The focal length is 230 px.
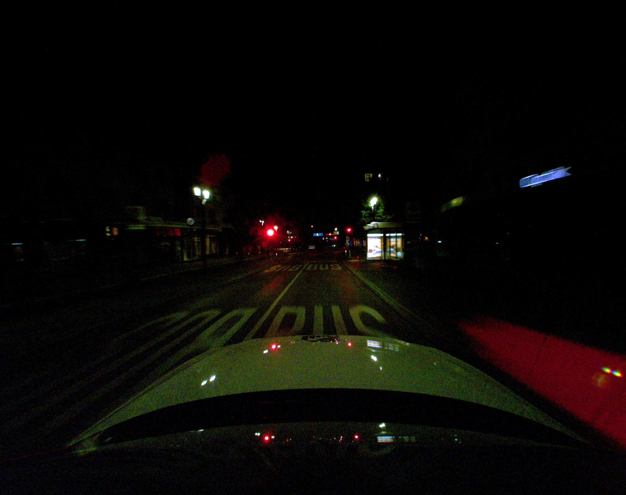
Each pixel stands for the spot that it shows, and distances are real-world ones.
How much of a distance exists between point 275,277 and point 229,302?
201 inches

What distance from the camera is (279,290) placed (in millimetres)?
8059

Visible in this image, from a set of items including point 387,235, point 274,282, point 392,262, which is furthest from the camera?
point 387,235

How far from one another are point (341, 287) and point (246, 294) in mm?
3280

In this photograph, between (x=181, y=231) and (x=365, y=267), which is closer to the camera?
(x=365, y=267)

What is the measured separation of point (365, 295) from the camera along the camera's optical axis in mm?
7089

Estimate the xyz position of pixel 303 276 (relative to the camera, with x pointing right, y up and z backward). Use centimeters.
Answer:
(-69, -147, -1138)

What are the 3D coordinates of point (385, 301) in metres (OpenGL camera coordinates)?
(1.82, -1.46, -6.30)

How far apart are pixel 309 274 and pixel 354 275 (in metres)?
2.27

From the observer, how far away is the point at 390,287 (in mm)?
7201

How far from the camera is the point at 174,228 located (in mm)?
20138

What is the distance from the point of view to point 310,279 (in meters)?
10.4

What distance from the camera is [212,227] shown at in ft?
79.9

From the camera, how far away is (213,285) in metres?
9.40

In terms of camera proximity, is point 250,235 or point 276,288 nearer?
point 276,288

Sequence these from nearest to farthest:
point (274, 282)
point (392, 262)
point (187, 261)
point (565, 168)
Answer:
1. point (565, 168)
2. point (274, 282)
3. point (392, 262)
4. point (187, 261)

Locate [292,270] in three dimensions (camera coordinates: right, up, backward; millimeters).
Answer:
(-1541, -1505, -14445)

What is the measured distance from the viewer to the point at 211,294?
26.5ft

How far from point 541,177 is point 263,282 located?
33.0 ft

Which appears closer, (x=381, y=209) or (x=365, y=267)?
(x=365, y=267)

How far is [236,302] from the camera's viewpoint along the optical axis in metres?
6.57

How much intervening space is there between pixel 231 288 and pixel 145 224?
421cm

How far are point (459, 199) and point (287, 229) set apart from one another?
43.9 m
